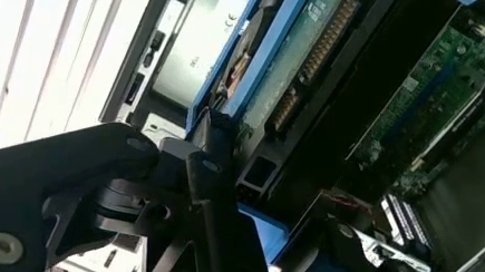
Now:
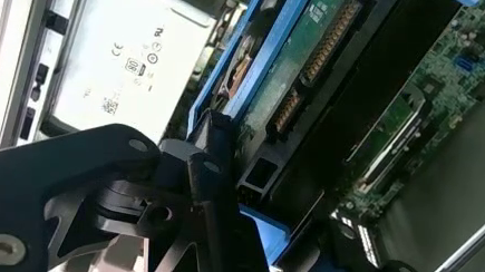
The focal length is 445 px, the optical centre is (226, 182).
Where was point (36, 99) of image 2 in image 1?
[147, 65]
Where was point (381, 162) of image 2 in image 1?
[441, 139]
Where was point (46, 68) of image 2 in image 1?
[162, 35]
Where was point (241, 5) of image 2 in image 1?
out of view
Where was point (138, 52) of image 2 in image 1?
hidden
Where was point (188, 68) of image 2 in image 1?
hidden
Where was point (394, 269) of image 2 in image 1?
on the gripper
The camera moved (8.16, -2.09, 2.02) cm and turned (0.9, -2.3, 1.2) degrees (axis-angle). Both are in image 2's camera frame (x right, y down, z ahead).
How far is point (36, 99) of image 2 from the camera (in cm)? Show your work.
Match in image 1: (147, 65)
Lens distortion: small
Corrected for the turn = (147, 65) rotated by (-0.9, 2.3, -1.2) degrees = (163, 75)
Parallax in x = 163 - 36 = 127 px
Pixels from centre = 163 - 226 = -63 px
Depth = (focal length * move right - pixels from centre * move ahead) / parallax = (445 * 8.16 - (-63) * 2.02) / 127 = (3631.2 - (-127.26)) / 127 = 3758.46 / 127 = 29.6 cm
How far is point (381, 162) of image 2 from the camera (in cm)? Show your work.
Match in image 1: (441, 139)
Lens distortion: small
Corrected for the turn = (441, 139) rotated by (-0.9, 2.3, -1.2) degrees = (462, 140)
Parallax in x = 462 - 381 = 81 px
Pixels from centre = 462 - 226 = 236 px
Depth = (focal length * move right - pixels from centre * move ahead) / parallax = (445 * 8.16 - 236 * 2.02) / 81 = (3631.2 - 476.72) / 81 = 3154.48 / 81 = 38.9 cm
